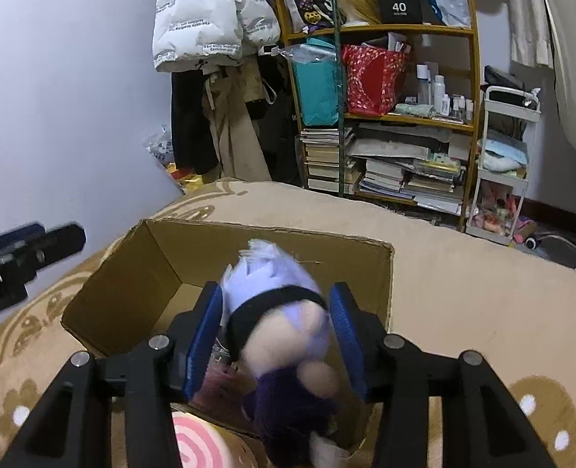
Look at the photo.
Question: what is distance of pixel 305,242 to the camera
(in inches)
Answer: Roughly 8.6 inches

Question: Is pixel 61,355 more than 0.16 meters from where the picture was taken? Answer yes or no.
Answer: Yes

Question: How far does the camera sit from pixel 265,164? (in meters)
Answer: Roughly 1.147 meters

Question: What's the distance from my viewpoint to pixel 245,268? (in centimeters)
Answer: Roughly 11.9 centimeters

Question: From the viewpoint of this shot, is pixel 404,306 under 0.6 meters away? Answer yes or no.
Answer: Yes

